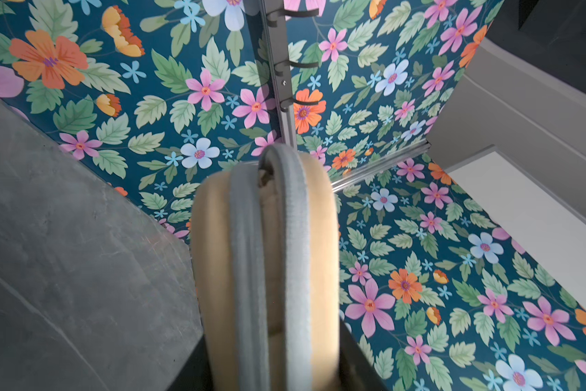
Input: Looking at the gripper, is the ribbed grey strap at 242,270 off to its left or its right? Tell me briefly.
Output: To center on the ribbed grey strap at 242,270, the arm must translate left.
